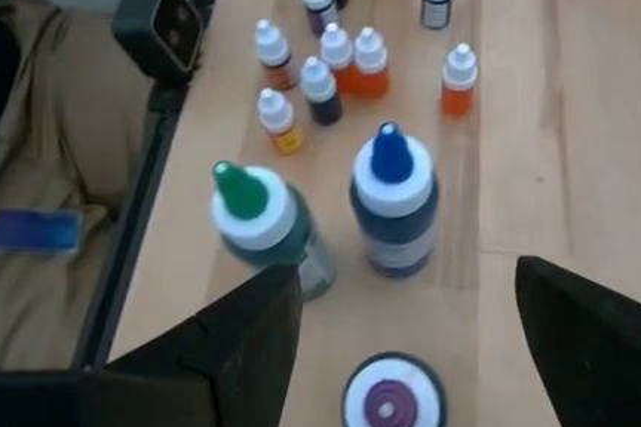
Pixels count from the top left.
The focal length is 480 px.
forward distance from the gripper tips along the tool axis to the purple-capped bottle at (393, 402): 0.008 m.
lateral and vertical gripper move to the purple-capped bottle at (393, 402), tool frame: Left: 0.002 m, then down: 0.045 m.
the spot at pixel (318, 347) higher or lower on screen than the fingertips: Lower.
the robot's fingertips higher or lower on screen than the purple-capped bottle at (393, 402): Higher.
